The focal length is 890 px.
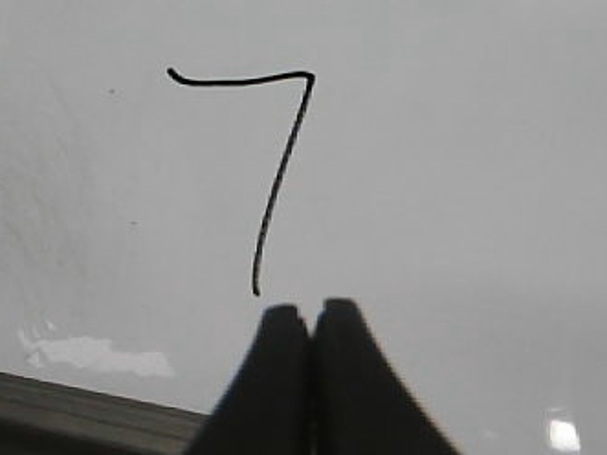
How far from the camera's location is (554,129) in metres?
0.32

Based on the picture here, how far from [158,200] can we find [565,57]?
174 mm

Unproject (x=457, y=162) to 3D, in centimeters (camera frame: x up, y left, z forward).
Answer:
(2.4, -5.8, 33.4)

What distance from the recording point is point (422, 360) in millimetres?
328

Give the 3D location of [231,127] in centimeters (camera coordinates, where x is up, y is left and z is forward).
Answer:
(4.2, 3.0, 37.3)

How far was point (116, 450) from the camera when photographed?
0.36 metres

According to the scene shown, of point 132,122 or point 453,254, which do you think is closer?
point 453,254

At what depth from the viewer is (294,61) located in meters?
0.37

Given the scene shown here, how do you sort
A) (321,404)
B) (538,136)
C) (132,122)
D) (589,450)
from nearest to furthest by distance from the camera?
(321,404) < (589,450) < (538,136) < (132,122)

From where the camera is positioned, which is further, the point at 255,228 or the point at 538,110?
the point at 255,228

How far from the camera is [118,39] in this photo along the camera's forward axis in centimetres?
40.1

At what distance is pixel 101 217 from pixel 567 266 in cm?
19.4

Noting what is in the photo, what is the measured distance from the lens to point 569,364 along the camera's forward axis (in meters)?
0.31

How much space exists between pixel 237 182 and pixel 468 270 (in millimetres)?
101

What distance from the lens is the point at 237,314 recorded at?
0.36m

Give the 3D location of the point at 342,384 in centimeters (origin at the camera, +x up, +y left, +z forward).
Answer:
(-1.6, -0.4, 9.2)

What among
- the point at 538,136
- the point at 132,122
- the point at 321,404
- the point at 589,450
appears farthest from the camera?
the point at 132,122

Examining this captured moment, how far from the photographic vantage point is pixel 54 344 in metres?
0.39

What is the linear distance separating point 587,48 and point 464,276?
9.4cm

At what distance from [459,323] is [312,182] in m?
0.08

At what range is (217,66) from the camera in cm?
38.0

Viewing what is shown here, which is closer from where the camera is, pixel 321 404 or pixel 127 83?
pixel 321 404

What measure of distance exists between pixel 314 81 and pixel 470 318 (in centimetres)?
11.3
